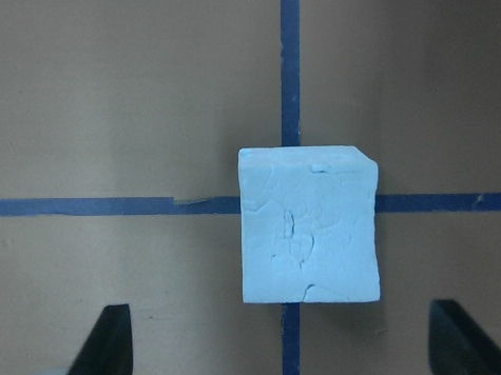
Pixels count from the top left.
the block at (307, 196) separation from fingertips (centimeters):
5.8
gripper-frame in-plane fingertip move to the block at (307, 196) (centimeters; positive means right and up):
1.6, 2.7
